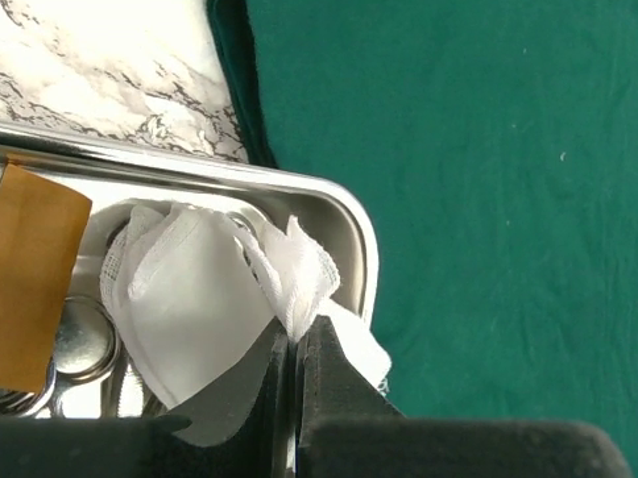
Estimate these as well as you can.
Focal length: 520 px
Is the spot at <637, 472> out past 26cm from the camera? Yes
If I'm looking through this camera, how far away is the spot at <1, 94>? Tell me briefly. 13.7cm.
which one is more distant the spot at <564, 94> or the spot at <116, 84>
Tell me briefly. The spot at <564, 94> lies farther out.
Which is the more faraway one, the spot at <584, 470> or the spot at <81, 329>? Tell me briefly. Farther: the spot at <81, 329>
